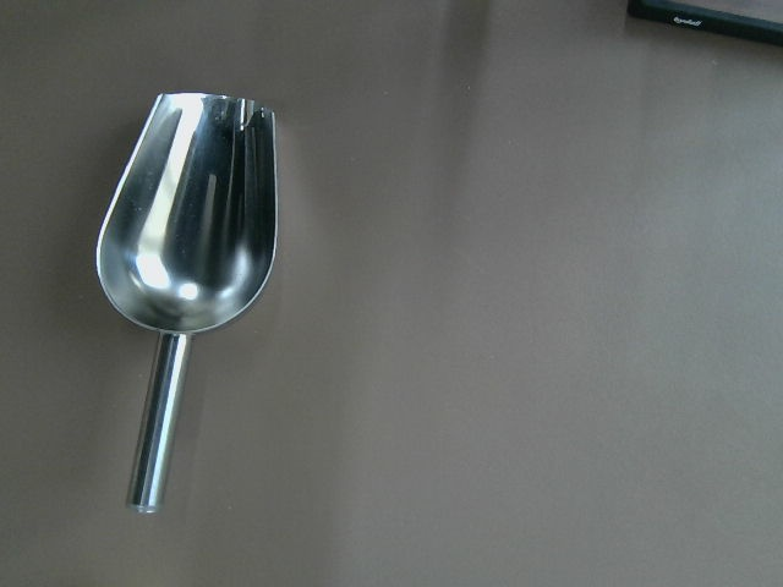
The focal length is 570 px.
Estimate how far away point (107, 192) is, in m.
0.35
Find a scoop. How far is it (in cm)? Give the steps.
Position in the image: (189, 231)
Edges: (97, 268), (231, 319)
Apparent size = sqrt((231 - 97)**2 + (319 - 268)**2) = 143 px
Real size ~ 7.7 cm
Distance from the camera = focal length * real size / apparent size = 570 * 7.7 / 143 = 30.7 cm
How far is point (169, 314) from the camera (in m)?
0.31
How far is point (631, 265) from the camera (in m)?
0.34
